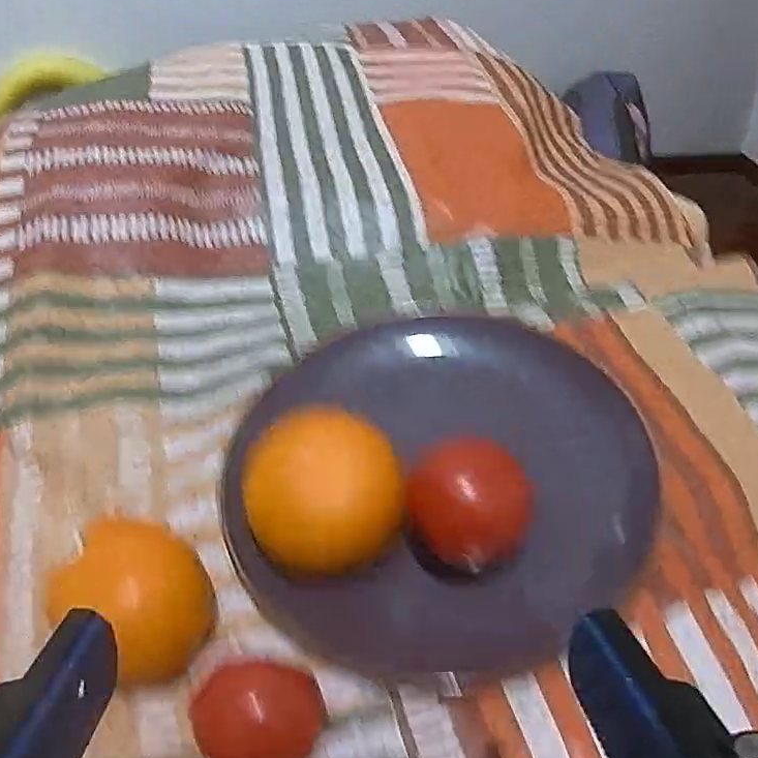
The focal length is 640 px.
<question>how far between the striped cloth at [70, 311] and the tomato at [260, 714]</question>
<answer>26 centimeters</answer>
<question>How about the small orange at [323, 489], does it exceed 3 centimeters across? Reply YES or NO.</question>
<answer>YES</answer>
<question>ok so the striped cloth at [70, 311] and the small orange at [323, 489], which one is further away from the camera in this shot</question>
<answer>the striped cloth</answer>
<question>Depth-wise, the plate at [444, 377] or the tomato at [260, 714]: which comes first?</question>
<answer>the tomato</answer>
